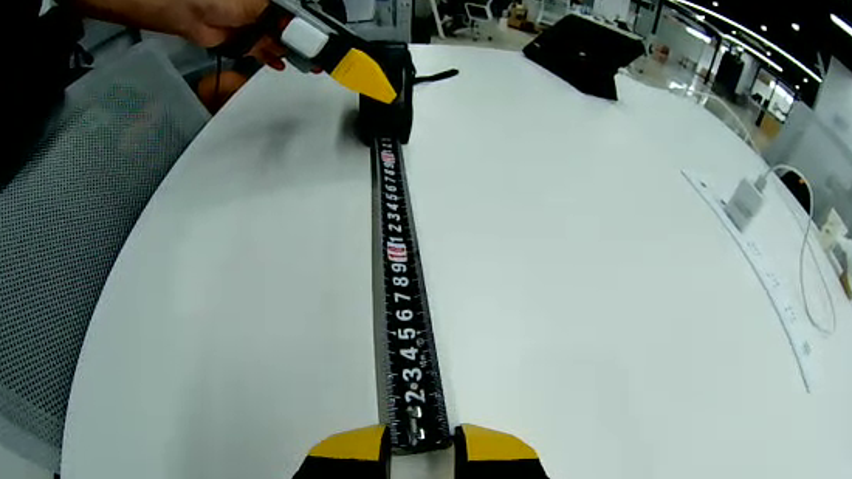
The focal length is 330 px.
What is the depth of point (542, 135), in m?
0.302
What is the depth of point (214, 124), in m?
0.316
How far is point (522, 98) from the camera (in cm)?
36.9
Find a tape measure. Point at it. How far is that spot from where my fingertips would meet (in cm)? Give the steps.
Where the fingertips would meet: at (434, 414), depth ~ 12.5 cm
Tape measure: at (408, 351), depth ~ 13.9 cm
Forward = object depth - fingertip depth = 13.9 - 12.5 = 1.4 cm
Right of the fingertips ~ -1.1 cm
Down from the fingertips ~ -2.4 cm
Total distance = sqrt(forward**2 + right**2 + down**2) = sqrt(1.4**2 + (-1.1)**2 + (-2.4)**2) = 3.0 cm
